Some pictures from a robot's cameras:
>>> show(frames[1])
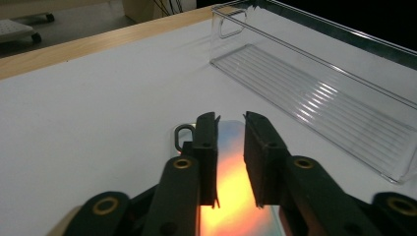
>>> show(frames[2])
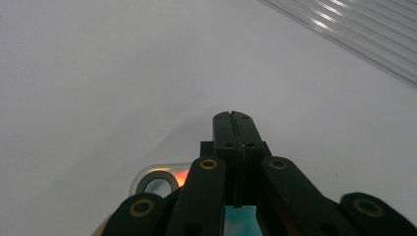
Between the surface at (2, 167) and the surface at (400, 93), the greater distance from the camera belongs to the surface at (400, 93).
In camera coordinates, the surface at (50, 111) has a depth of 125 mm.
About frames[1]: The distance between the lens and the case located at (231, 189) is 172 mm.
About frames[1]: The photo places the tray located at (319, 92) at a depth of 267 mm.
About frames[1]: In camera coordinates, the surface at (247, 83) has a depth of 273 mm.
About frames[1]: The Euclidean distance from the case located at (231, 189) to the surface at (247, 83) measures 147 mm.
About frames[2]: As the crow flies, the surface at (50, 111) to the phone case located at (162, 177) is 80 mm.
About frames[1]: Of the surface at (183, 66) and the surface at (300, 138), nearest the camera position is the surface at (300, 138).
